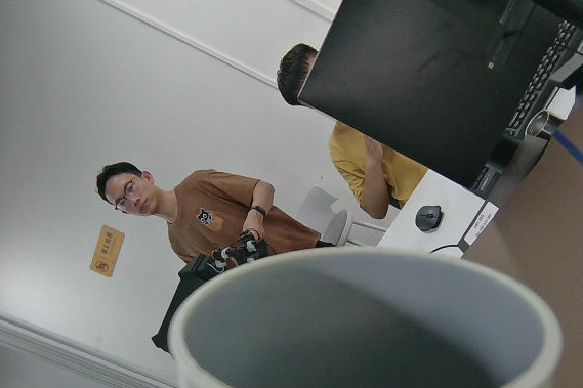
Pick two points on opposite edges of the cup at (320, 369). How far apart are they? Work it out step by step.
True span ~ 8.2 cm
Endpoints: (178, 369), (554, 369)
Span in the image = 554 - 178 = 376 px
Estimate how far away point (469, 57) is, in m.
0.720
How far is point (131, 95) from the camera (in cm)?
257.8
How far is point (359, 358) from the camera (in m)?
0.150
